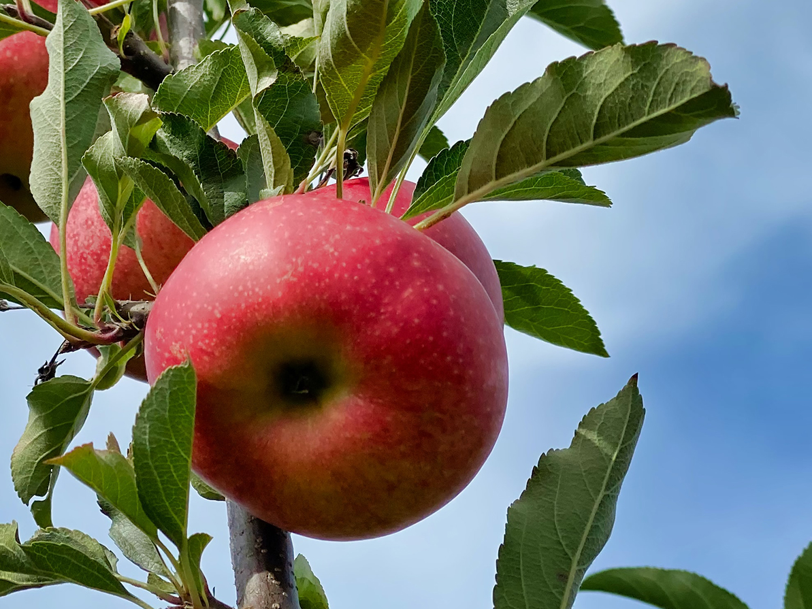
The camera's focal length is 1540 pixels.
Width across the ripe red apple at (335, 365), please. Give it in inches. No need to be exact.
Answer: ~3 inches
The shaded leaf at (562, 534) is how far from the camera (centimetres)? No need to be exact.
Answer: ~34 centimetres
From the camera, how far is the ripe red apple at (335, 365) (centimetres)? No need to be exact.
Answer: ~32 centimetres
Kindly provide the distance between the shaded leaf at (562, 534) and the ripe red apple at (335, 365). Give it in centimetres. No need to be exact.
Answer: ~7 centimetres
